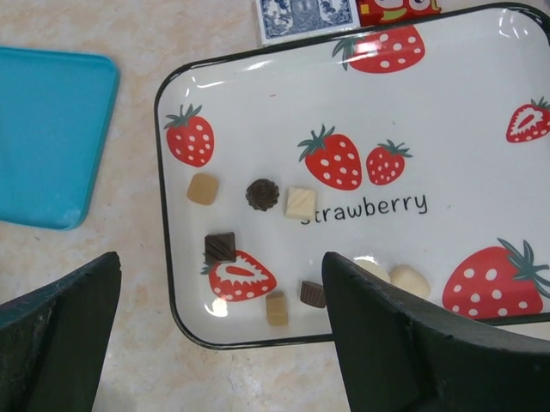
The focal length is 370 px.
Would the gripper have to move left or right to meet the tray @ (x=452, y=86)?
Right
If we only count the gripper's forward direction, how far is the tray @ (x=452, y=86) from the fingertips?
21 centimetres
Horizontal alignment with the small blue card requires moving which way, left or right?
Right
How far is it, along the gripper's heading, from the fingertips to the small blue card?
28 centimetres
